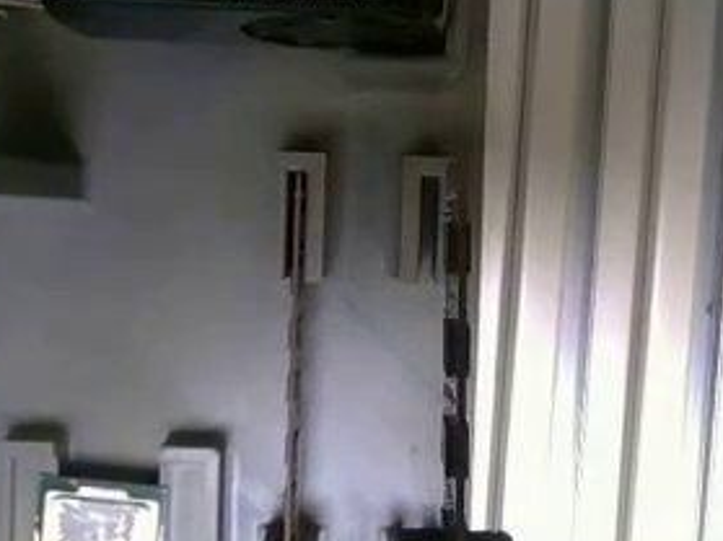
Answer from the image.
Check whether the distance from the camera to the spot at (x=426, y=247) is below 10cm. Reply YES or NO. NO
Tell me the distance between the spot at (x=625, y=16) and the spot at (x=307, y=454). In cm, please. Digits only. 15.9
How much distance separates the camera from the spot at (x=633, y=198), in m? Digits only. 0.301
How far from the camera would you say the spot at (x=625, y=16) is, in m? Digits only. 0.298
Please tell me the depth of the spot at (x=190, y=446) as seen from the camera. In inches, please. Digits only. 11.5
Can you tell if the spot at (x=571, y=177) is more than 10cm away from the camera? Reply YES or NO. YES
